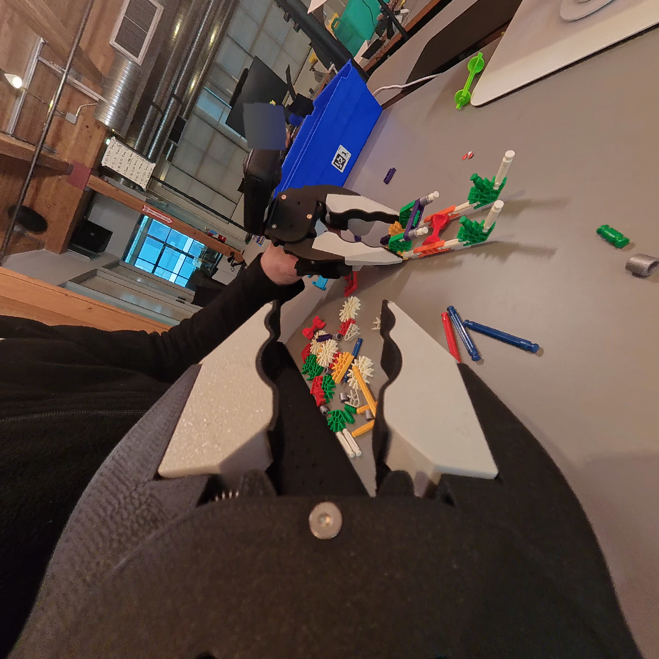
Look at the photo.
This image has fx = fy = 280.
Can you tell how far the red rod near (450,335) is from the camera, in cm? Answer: 22.6 centimeters
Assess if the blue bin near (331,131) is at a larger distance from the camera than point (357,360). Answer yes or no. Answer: yes
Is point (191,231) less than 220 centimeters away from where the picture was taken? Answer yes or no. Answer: no
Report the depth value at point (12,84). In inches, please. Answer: 108.4 inches
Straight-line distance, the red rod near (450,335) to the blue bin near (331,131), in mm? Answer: 509 millimeters
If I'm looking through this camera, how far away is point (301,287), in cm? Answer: 44.9 centimeters
